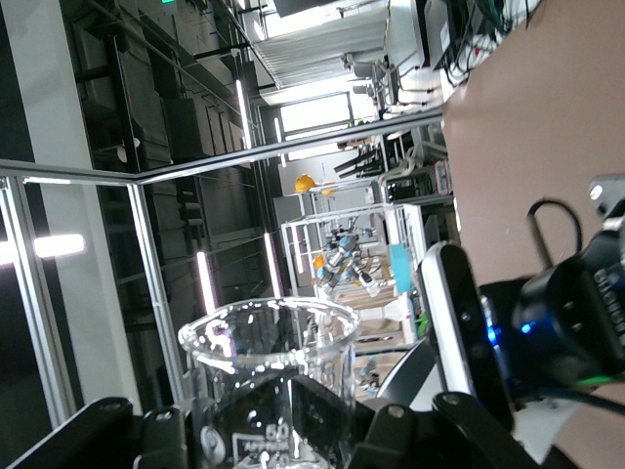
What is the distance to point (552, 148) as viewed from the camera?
24.54 inches

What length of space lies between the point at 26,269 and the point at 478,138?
3.967 ft

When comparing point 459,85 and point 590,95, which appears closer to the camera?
point 590,95

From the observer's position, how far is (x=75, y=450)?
0.276 feet

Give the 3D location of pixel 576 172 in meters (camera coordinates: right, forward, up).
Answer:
(0.396, 0.566, 0.096)

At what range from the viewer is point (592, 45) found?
0.49m

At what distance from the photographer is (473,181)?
1068mm

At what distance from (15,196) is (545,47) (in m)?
1.22

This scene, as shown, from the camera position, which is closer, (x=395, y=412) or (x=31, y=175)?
(x=395, y=412)

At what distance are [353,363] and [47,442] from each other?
7.5 cm

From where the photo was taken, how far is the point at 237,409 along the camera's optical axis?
0.09 m

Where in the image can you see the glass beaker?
(273,375)

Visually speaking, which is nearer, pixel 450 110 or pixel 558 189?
pixel 558 189

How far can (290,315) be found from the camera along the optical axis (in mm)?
131

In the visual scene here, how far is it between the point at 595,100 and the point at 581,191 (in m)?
0.13

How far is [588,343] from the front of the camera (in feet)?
0.60

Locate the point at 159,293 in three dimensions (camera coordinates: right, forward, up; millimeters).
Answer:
(-590, 1434, -219)

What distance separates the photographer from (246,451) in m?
0.09
